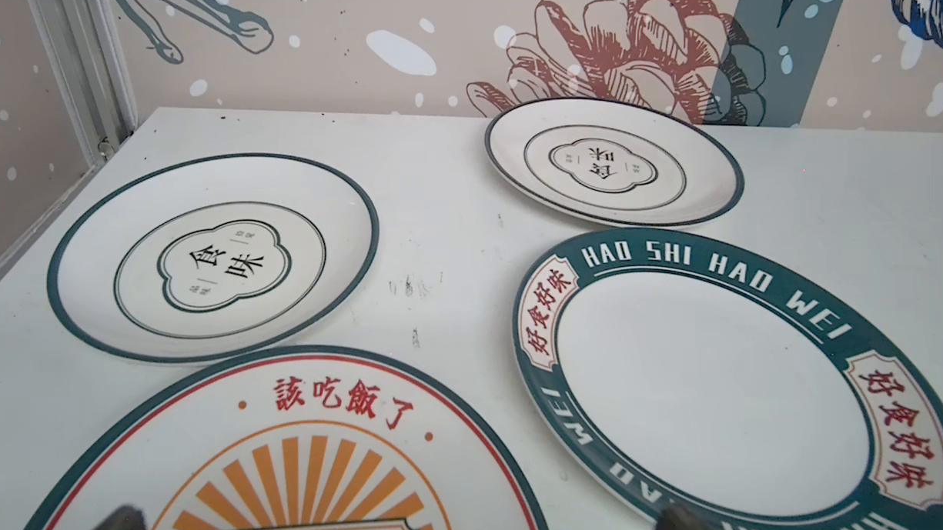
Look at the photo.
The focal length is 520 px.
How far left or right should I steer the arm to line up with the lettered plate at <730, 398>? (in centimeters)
15.4cm to the right, roughly.

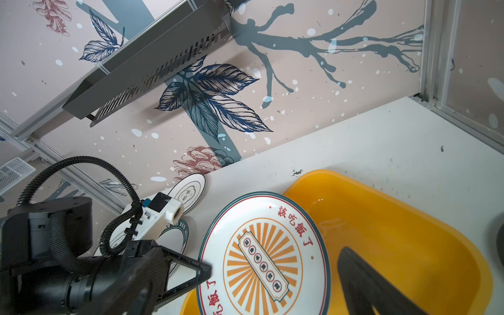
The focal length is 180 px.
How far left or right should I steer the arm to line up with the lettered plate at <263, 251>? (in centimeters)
1.6cm to the right, roughly.

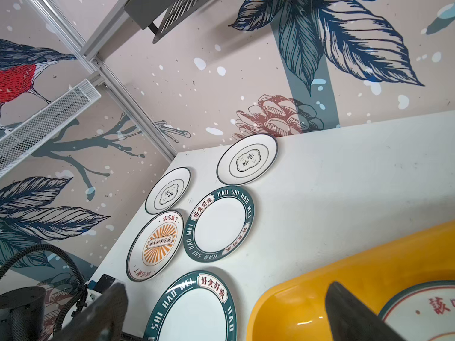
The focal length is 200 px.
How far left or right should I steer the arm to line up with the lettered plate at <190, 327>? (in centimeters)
6.2cm to the left, roughly.

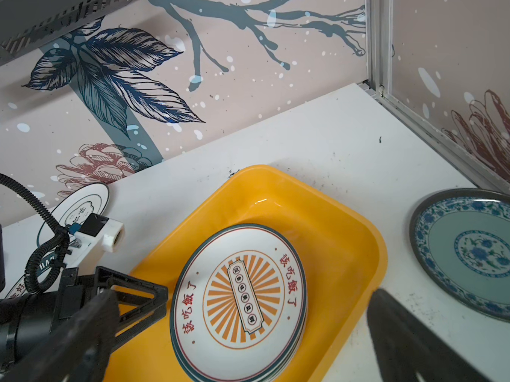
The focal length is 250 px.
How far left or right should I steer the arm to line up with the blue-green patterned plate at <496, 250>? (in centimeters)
29.1cm to the right, roughly.

